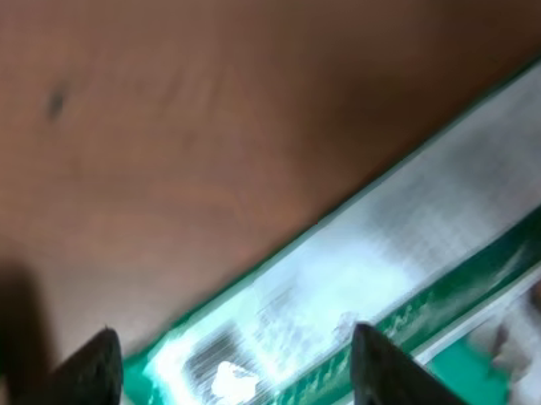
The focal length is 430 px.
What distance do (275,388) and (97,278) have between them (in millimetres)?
105

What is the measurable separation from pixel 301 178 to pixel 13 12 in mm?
179

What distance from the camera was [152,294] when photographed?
0.705 feet

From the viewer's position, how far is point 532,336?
0.199 meters

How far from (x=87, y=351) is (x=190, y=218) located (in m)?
0.139

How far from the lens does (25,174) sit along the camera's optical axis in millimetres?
217

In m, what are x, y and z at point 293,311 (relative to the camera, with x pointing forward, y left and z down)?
(0.209, -0.010, 0.052)

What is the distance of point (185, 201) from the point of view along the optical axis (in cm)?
21.7

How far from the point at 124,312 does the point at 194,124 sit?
10.3 centimetres

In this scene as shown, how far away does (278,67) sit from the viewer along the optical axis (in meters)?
0.220

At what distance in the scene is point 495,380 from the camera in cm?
19.8

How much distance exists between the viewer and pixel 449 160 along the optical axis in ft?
0.703

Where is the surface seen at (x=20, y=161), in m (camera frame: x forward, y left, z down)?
(0.218, 0.133, -0.022)

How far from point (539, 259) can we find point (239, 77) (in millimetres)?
162

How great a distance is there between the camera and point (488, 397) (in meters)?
0.199

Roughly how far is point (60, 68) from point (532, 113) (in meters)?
0.239

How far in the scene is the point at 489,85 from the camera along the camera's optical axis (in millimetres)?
221

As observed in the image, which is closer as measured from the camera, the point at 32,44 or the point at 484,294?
the point at 484,294

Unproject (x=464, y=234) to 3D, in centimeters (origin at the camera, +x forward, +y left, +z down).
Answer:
(20.4, -8.7, 1.5)
